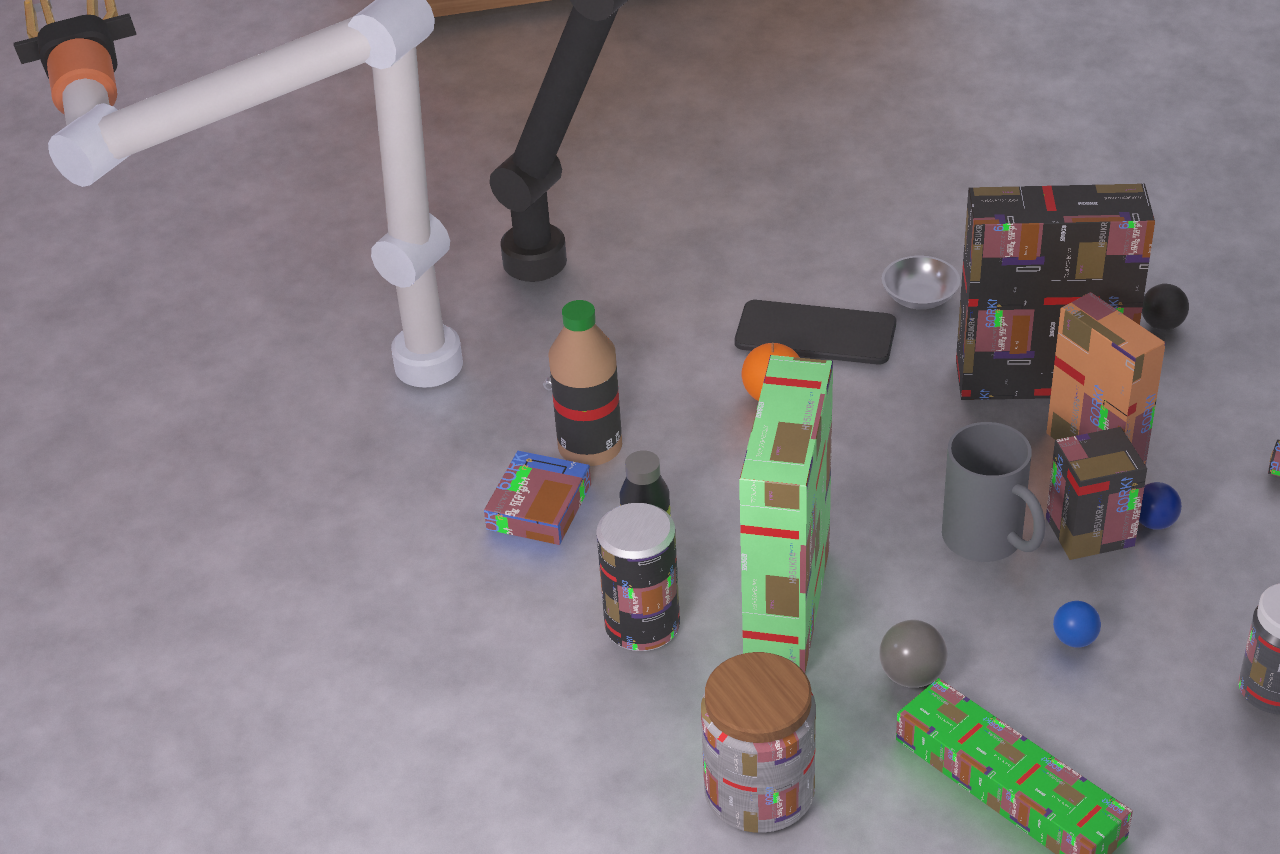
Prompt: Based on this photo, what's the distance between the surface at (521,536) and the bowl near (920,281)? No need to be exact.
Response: 0.5 m

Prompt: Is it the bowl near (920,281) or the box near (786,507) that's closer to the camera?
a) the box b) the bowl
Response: a) the box

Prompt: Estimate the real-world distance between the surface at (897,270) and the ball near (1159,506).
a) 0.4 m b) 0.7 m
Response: a) 0.4 m

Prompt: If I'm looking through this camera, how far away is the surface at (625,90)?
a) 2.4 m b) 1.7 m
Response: a) 2.4 m

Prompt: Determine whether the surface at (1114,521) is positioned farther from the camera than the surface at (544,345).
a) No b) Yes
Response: a) No

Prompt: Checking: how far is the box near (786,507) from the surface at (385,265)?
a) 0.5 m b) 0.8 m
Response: a) 0.5 m

